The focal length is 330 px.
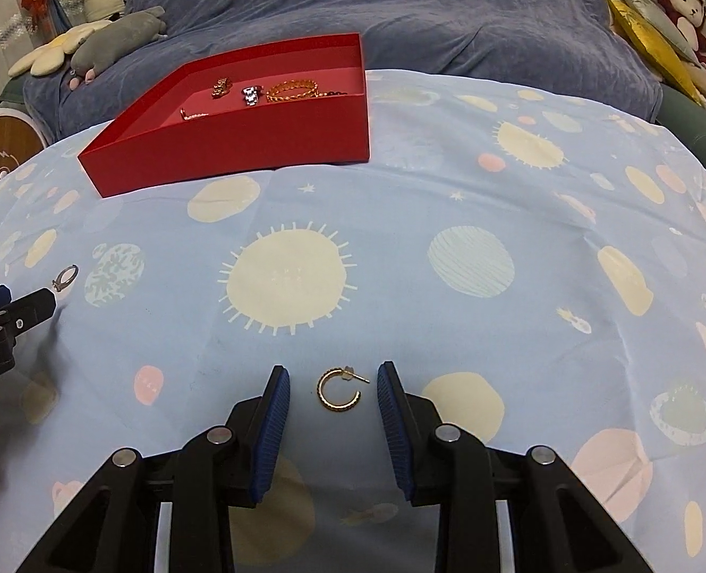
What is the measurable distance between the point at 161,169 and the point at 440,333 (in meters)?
0.224

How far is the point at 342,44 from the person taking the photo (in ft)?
1.044

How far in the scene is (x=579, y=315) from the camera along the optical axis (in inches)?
5.33

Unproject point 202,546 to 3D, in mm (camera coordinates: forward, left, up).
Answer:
(40, 26, -47)

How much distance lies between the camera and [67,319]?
14.6cm

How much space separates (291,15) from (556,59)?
0.764 meters

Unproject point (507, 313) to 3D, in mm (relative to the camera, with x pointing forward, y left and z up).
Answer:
(140, -72, -12)

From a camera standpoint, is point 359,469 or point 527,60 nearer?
point 359,469

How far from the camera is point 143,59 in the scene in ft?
2.201

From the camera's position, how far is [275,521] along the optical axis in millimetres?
92

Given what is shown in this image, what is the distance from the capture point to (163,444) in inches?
4.25

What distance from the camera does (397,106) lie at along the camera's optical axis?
259 millimetres

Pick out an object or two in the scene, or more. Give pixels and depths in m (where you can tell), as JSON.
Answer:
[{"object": "light blue cloth", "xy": [437, 220], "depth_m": 0.177}, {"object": "gold hoop earring", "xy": [339, 389]}]

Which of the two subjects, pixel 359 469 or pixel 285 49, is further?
pixel 285 49

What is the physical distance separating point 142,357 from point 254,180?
0.444ft

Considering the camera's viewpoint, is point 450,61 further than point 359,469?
Yes

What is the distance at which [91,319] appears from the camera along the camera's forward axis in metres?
0.146

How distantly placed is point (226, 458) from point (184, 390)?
2.77 inches
